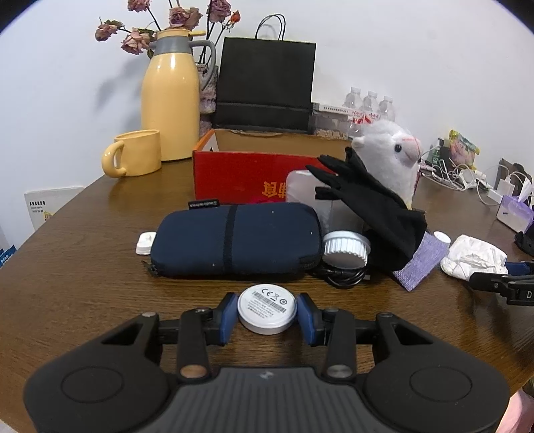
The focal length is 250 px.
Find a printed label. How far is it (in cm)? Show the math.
Pixel: (267, 309)
Opposite edges: (252, 297), (284, 313)
Size in pixels = sqrt((284 - 252)^2 + (313 - 297)^2) = 36 px
Physical size ≈ 2.2 cm
Depth = focal length * physical size / size in pixels = 250 * 2.2 / 36 = 15.3 cm
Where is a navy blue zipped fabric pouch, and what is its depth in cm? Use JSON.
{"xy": [234, 238], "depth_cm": 18.4}
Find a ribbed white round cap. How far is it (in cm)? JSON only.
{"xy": [345, 248], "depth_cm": 17.9}
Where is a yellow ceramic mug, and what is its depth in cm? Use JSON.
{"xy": [137, 153], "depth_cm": 38.6}
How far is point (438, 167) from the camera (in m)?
0.747
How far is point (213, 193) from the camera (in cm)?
30.6
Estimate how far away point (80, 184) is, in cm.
75.6
